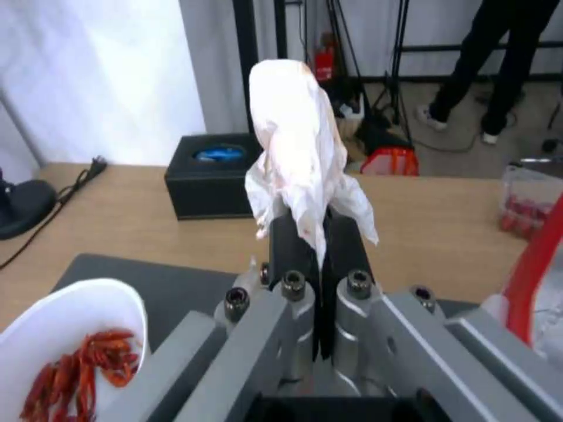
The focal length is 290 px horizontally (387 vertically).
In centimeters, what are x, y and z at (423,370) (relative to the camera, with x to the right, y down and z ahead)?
(3.3, 2.8, 6.8)

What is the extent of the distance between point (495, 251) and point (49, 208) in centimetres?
98.1

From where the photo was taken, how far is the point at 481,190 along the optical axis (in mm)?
634

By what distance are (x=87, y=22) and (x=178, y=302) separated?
509mm

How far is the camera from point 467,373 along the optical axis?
61mm

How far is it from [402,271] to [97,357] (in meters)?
0.517

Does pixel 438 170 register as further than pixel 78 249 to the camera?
Yes

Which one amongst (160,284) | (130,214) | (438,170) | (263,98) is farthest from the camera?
(438,170)

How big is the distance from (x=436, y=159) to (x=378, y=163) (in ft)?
2.351

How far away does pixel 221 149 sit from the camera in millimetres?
633

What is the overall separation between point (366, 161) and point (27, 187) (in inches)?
52.74

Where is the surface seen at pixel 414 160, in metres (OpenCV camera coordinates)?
(0.695, -0.207, 1.506)

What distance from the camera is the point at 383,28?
2.509m

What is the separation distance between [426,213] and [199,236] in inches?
19.00

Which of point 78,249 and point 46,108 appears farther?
point 46,108

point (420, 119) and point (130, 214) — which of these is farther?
point (420, 119)

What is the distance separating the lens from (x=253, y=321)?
0.076 metres

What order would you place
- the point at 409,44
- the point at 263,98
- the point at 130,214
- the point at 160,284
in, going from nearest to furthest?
the point at 263,98 → the point at 160,284 → the point at 130,214 → the point at 409,44

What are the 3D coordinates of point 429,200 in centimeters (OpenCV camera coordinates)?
(32.4, -2.2, 62.8)

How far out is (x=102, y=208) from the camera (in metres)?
0.692

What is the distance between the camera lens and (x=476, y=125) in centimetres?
219.1

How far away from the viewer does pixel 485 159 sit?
1957 mm

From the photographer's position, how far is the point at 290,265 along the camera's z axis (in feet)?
0.338
